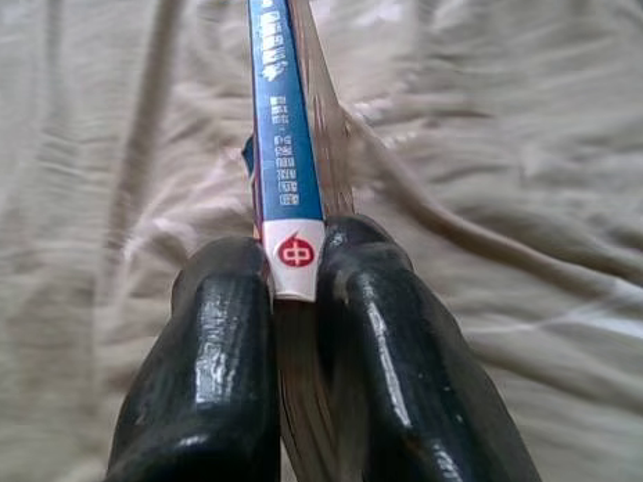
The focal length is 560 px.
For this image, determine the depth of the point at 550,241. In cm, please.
roughly 28.4 cm
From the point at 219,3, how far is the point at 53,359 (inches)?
roughly 13.1 in
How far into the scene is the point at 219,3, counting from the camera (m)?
roughly 0.476 m
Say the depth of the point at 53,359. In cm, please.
roughly 30.7 cm
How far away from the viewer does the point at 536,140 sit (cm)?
roughly 32.2 cm
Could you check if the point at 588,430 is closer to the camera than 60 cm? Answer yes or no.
yes
